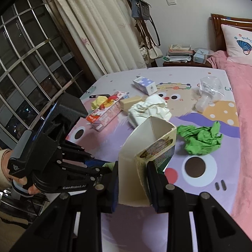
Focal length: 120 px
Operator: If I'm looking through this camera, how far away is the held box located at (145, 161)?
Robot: 10.9 cm
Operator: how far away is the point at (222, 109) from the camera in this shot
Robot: 21.6 cm
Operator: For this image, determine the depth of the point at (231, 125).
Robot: 18.4 cm
